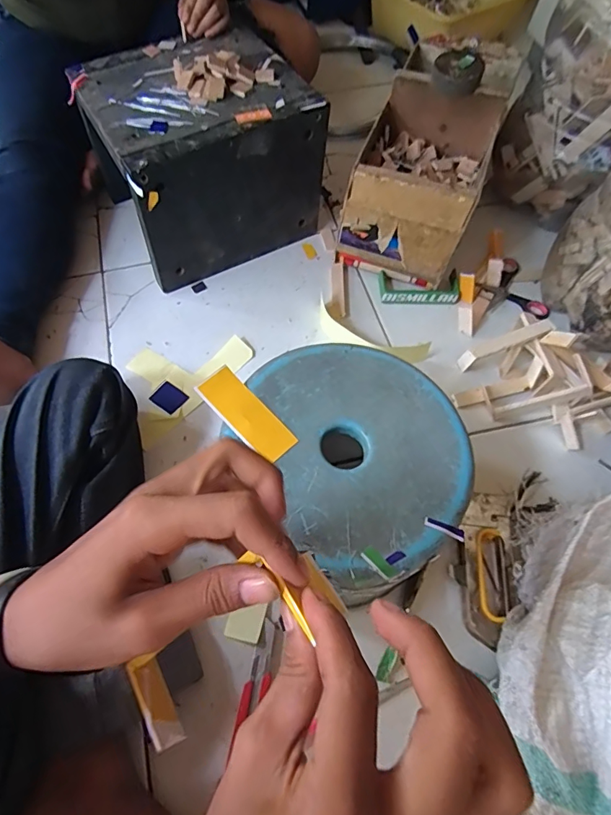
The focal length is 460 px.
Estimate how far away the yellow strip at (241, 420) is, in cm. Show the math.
Edges: (208, 377), (285, 454)
Actual size: about 10.1 cm
Size in pixels = sqrt((285 - 208)^2 + (454 - 377)^2) = 109 px
Distance = focal length * actual size / size in pixels = 460 * 10.1 / 109 = 42.6 cm
